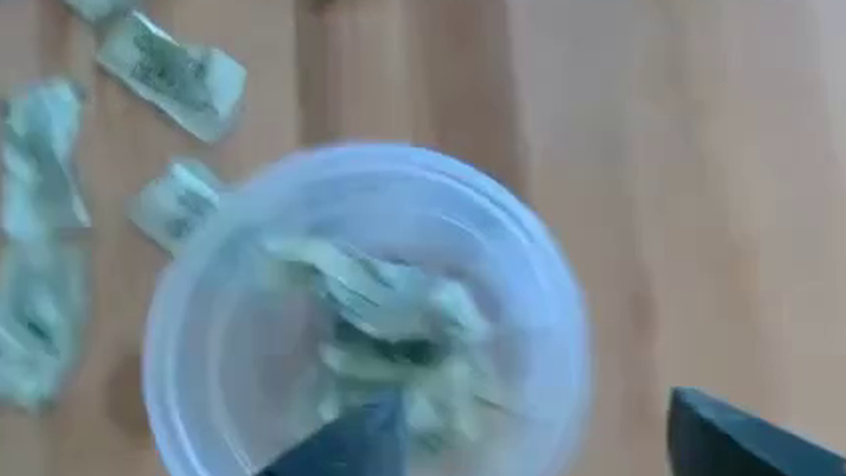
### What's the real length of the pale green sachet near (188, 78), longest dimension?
2.4 in

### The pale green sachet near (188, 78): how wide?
1.1 in

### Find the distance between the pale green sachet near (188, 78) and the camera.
9.8 in

